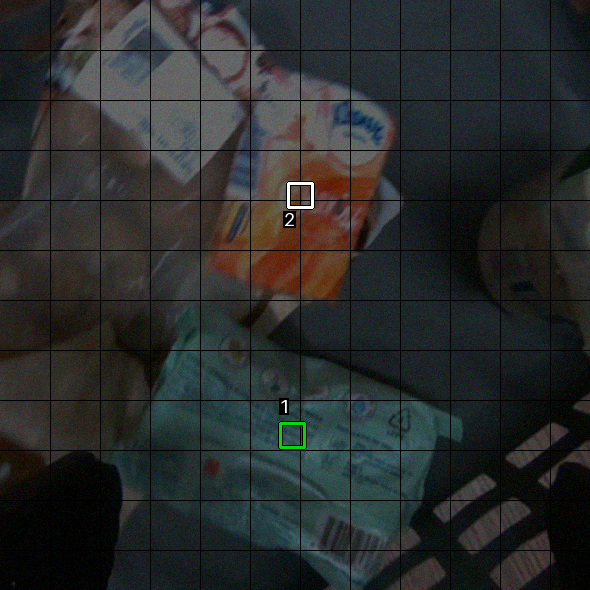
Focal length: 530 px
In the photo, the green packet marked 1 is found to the left of the gripper.
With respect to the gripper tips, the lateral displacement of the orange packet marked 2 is 0.9 centimetres left.
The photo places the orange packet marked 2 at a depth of 17.7 centimetres.
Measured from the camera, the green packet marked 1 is 19.7 centimetres away.
